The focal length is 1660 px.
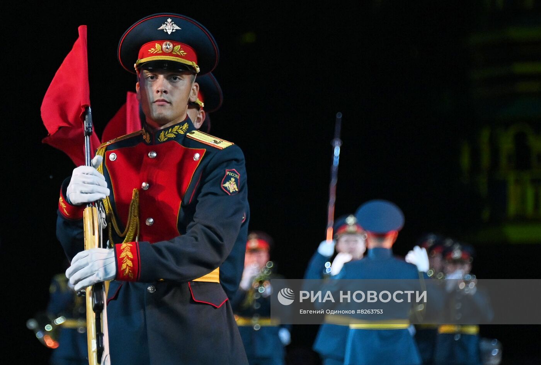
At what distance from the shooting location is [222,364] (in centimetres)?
475

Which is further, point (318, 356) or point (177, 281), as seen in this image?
point (318, 356)

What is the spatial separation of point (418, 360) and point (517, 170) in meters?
18.5

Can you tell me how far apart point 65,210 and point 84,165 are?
6.2 inches

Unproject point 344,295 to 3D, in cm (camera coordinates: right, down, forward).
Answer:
(53, 82, 1194)

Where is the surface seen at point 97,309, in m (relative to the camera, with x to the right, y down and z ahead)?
(-0.47, 0.34, 4.48)

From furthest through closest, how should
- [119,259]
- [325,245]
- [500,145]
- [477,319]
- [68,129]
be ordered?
[500,145]
[477,319]
[325,245]
[68,129]
[119,259]

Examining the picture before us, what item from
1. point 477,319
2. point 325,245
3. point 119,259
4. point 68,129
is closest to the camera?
point 119,259

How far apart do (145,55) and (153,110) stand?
17cm

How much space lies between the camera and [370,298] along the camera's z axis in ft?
38.2

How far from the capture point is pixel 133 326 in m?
4.76

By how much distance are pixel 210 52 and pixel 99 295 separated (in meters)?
1.10

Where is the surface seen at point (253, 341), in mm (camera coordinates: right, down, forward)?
(-181, 1675, 17422)

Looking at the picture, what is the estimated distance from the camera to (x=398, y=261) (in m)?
11.6

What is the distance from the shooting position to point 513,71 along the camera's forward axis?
1198 inches

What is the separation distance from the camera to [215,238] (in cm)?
461

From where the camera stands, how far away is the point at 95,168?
4.74m

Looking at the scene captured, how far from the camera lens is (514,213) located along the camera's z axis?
2833 centimetres

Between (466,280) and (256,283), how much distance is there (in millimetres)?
2598

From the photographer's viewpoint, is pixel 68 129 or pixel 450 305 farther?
pixel 450 305

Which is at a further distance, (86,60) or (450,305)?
(450,305)

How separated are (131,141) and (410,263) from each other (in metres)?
6.84

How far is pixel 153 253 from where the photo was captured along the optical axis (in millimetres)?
4422
